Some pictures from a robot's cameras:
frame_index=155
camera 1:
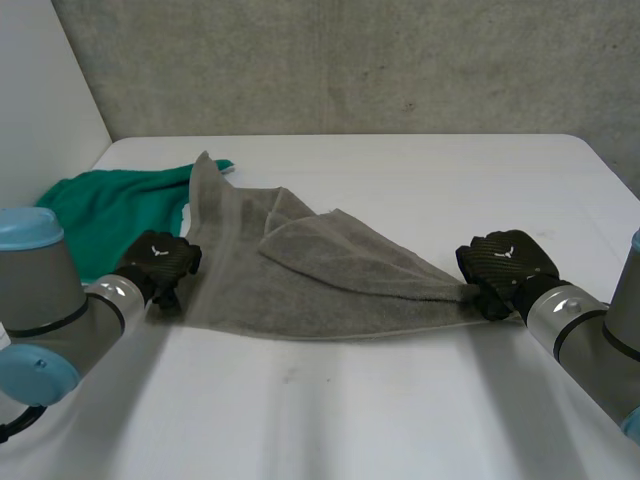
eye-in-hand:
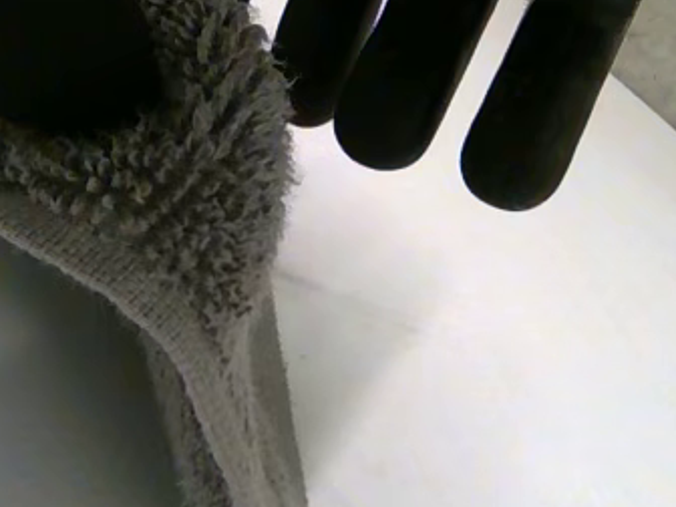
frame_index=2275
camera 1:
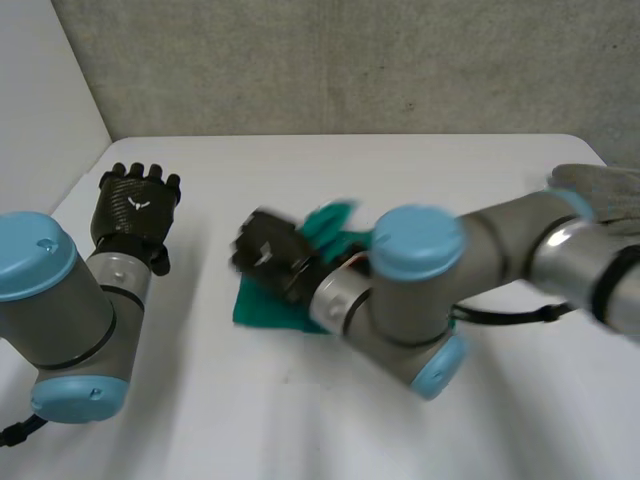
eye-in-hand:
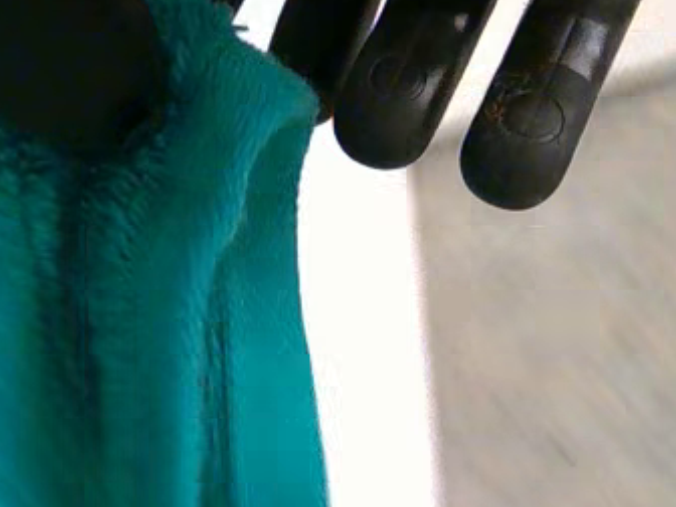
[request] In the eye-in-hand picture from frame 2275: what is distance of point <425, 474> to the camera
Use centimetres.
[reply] That's 60.9 cm.
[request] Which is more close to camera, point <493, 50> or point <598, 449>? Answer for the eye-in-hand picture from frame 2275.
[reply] Going with point <598, 449>.
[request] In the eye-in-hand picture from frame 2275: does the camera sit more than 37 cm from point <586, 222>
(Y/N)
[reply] Y
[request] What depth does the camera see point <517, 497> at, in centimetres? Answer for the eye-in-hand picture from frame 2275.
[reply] 63.8 cm.
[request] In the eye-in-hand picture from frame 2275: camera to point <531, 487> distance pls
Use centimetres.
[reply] 63.7 cm from the camera.
